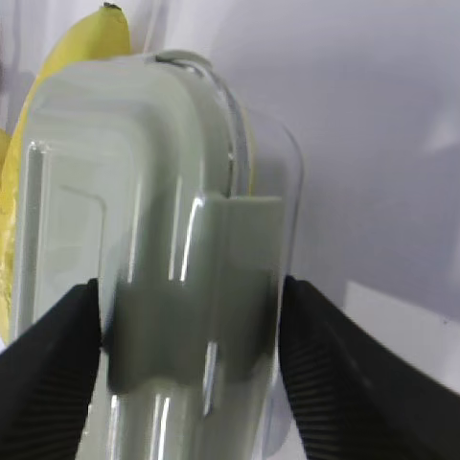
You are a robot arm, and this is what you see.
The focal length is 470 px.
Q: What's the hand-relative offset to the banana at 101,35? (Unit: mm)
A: 34 millimeters to the left; 59 millimeters up; 111 millimeters forward
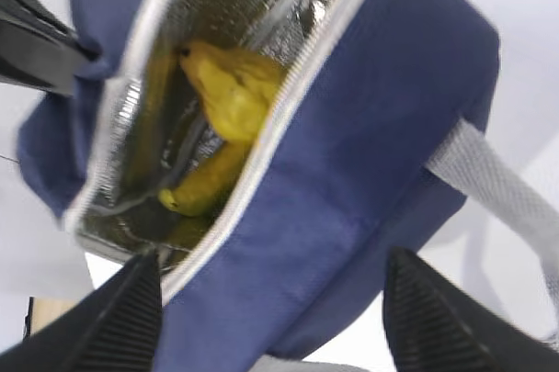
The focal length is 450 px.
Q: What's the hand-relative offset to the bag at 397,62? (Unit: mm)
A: 38 millimeters to the right; 51 millimeters up; 34 millimeters forward
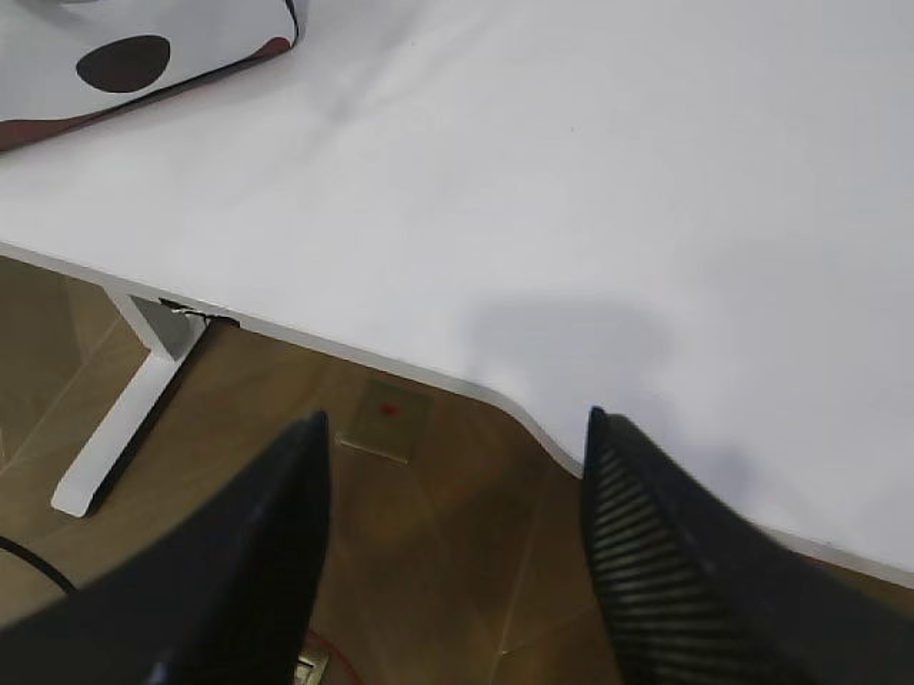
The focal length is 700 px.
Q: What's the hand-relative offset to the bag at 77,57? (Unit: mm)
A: 220 millimeters to the left; 39 millimeters up; 361 millimeters forward
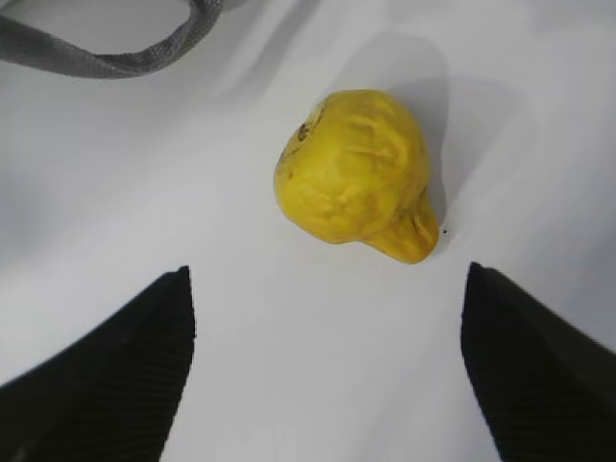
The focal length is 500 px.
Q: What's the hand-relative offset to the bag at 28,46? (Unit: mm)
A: 114 millimeters to the left; 45 millimeters up; 108 millimeters forward
